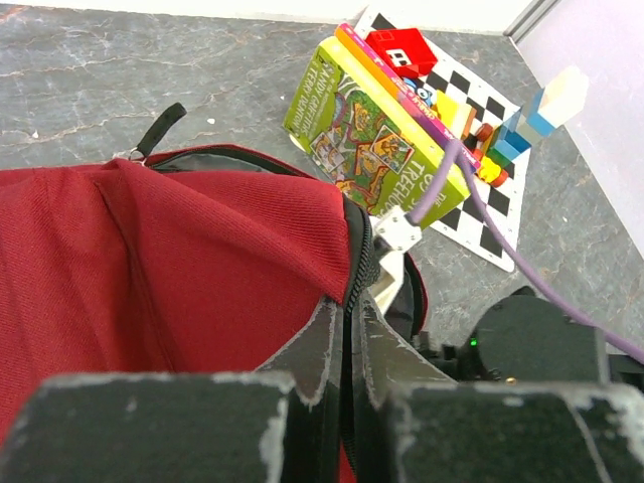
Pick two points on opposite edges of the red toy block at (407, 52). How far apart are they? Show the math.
True size ≈ 9.0 cm
Edge pixels: (386, 30), (428, 74)
Apparent size = √((428 - 386)² + (74 - 30)²) = 61 px
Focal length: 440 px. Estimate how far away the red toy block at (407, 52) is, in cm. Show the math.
Distance from the camera = focal length × true size / apparent size = 440 × 9.0 / 61 = 64.9 cm
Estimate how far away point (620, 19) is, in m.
0.718
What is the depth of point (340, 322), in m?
0.108
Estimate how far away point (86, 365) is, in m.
0.224
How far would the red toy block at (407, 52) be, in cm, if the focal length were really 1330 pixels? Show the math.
Distance from the camera = focal length × true size / apparent size = 1330 × 9.0 / 61 = 196.2 cm
